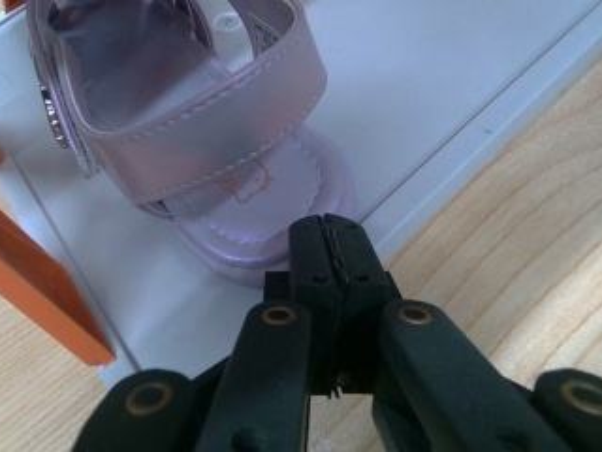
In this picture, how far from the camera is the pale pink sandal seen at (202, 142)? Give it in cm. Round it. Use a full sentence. Measured from the camera, the pale pink sandal seen at (202, 142) is 9 centimetres away.
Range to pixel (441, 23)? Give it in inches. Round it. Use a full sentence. The camera sees pixel (441, 23) at a depth of 6 inches.
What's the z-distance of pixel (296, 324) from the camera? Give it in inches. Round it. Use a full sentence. The estimated depth of pixel (296, 324) from the camera is 3 inches.
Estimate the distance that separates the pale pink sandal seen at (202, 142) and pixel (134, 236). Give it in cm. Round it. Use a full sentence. The pale pink sandal seen at (202, 142) and pixel (134, 236) are 6 centimetres apart.
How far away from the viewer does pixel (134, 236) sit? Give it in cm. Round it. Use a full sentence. Along the camera's viewing axis, pixel (134, 236) is 14 centimetres out.
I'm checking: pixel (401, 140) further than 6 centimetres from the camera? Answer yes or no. yes
